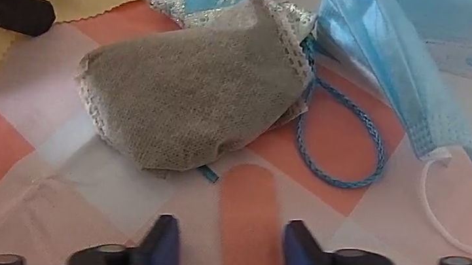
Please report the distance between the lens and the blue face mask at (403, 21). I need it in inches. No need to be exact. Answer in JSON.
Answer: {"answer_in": 6}
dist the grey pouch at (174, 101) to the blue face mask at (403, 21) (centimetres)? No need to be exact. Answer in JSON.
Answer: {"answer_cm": 9}
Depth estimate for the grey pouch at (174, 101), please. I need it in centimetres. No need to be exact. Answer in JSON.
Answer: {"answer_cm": 18}
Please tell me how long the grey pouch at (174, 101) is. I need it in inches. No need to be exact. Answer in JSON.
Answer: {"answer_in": 3}
